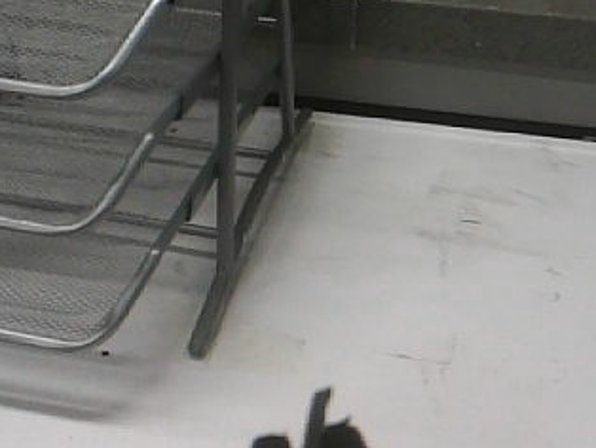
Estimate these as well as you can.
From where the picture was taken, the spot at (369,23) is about 26.6 in away.
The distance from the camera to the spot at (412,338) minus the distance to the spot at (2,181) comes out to -3.7 in.
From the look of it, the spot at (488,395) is 18.5 in from the camera.
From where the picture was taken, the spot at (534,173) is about 25.8 in away.
